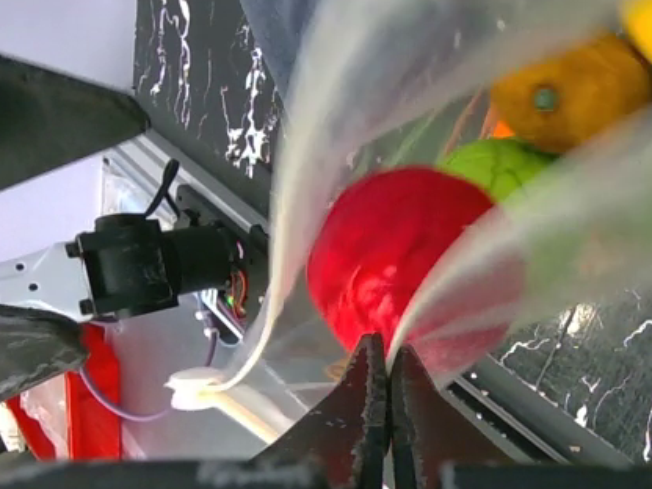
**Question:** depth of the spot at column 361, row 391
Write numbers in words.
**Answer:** four inches

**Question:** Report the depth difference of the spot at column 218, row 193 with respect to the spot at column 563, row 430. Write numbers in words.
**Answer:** eleven inches

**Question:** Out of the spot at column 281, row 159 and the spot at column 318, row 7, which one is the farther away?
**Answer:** the spot at column 281, row 159

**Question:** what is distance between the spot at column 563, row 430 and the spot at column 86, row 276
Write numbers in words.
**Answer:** fifteen inches

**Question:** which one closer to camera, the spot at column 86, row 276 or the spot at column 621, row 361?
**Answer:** the spot at column 621, row 361

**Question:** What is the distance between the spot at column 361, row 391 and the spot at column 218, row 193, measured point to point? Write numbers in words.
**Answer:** twenty-one inches

